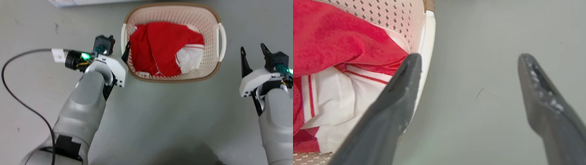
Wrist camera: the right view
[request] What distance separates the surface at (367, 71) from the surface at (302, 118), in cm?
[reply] 9.0 centimetres
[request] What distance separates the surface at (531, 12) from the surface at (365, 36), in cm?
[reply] 30.4 centimetres
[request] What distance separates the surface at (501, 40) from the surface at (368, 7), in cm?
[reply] 22.7 centimetres
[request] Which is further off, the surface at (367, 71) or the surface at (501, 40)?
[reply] The surface at (501, 40)
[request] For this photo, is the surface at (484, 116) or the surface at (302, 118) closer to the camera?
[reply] The surface at (302, 118)
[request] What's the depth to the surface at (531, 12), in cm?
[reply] 43.9 centimetres
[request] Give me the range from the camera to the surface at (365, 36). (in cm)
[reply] 34.3 centimetres
